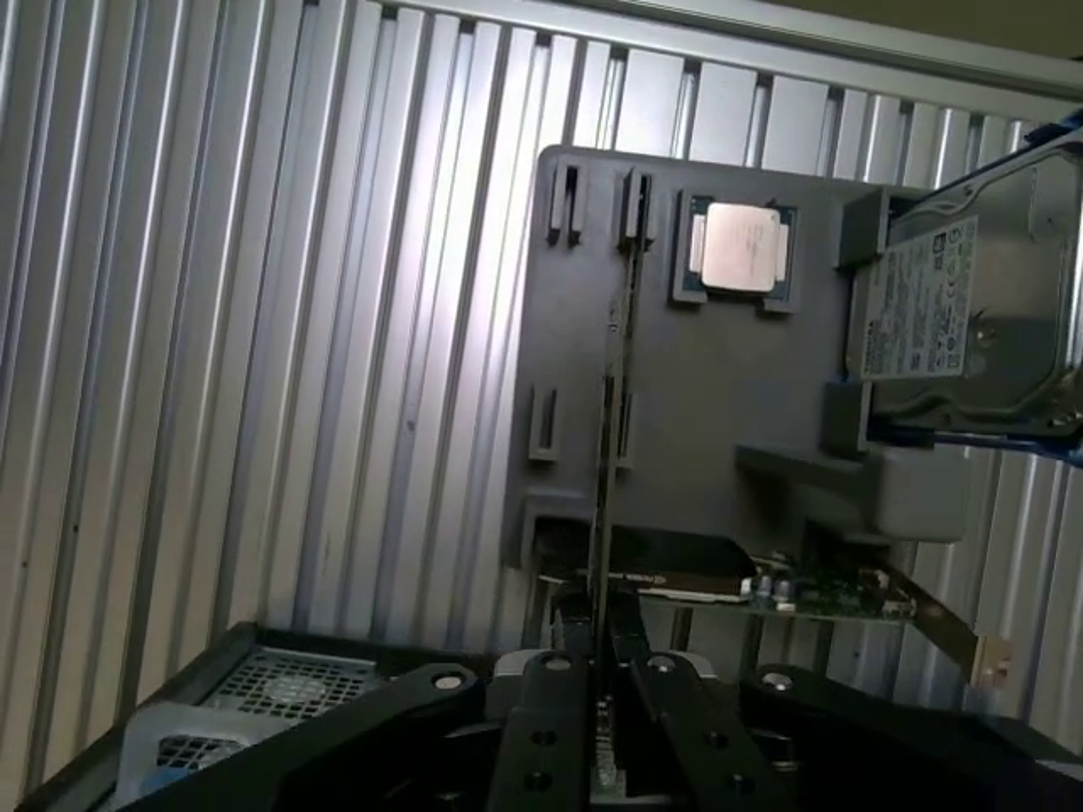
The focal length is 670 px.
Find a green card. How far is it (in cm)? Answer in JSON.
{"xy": [796, 592], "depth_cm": 28.0}
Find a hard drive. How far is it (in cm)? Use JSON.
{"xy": [948, 305], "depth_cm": 26.1}
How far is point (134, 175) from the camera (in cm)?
33.0
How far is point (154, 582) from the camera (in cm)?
33.1
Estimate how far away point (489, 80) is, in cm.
34.0
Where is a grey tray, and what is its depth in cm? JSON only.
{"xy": [711, 425], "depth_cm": 34.2}
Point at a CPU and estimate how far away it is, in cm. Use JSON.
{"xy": [745, 249], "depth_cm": 32.8}
